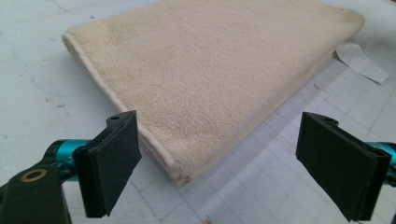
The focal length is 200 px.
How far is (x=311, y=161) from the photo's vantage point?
8.9 cm

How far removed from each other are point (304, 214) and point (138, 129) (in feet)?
0.428

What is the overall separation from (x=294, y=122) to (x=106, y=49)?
188 millimetres

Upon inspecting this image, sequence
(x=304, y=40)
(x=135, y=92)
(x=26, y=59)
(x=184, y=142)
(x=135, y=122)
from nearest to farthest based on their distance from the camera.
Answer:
(x=135, y=122)
(x=184, y=142)
(x=135, y=92)
(x=26, y=59)
(x=304, y=40)

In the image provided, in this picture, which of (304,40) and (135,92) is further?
(304,40)

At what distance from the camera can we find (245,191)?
146 mm

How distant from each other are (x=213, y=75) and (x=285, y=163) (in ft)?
0.313

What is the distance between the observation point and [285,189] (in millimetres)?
151

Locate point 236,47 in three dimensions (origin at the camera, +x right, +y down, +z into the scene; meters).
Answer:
(0.040, -0.067, 0.210)

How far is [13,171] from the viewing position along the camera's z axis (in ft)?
0.441

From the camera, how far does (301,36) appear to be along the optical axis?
0.238m

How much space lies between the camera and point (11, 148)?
0.143 meters

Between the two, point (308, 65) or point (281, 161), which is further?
point (308, 65)

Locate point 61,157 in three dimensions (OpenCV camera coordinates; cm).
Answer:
(-4.9, 1.6, 7.2)

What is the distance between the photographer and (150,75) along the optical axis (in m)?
0.171

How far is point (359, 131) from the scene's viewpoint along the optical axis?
7.69 inches

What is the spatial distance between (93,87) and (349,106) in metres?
0.260
